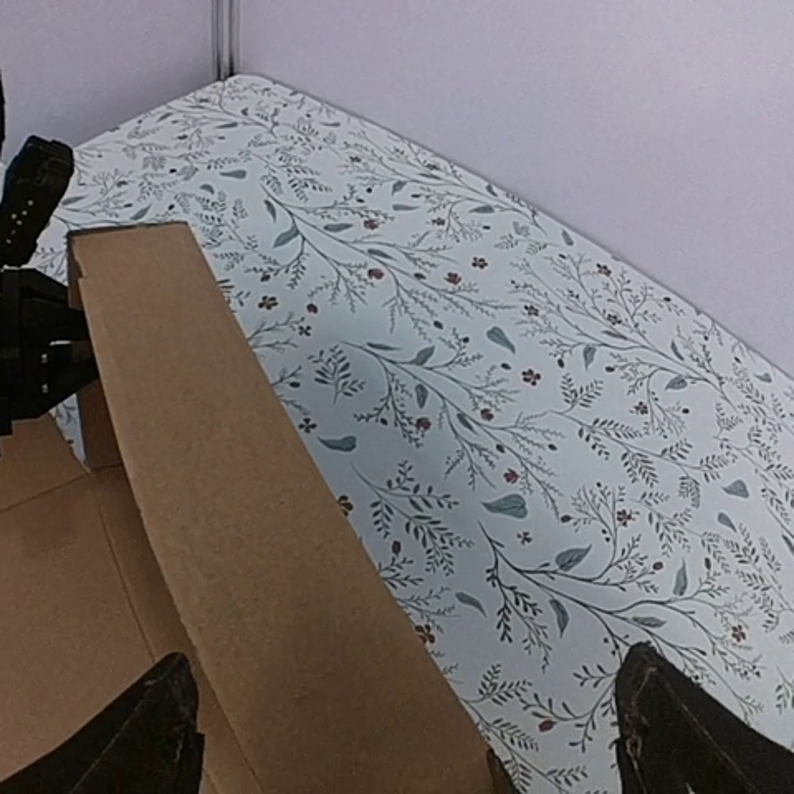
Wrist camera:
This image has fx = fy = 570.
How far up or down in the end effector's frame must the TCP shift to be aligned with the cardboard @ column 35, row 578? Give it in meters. Shift 0.146m down.
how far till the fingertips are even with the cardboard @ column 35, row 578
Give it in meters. Something like 0.161m.
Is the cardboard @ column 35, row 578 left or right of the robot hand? I'm going with left.
